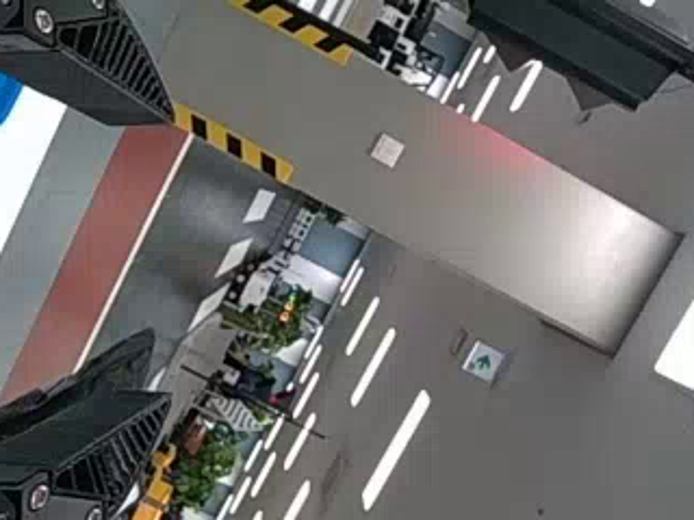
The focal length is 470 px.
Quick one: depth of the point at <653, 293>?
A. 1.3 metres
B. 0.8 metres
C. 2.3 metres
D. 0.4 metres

C. 2.3 metres

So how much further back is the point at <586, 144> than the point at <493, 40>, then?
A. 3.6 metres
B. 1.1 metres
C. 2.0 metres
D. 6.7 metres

C. 2.0 metres

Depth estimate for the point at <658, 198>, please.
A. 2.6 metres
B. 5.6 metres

A. 2.6 metres

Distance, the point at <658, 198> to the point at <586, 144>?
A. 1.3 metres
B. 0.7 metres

A. 1.3 metres

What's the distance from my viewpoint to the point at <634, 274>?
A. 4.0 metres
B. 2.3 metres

B. 2.3 metres

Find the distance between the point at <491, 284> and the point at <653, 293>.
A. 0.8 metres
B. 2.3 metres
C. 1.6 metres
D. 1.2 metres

A. 0.8 metres

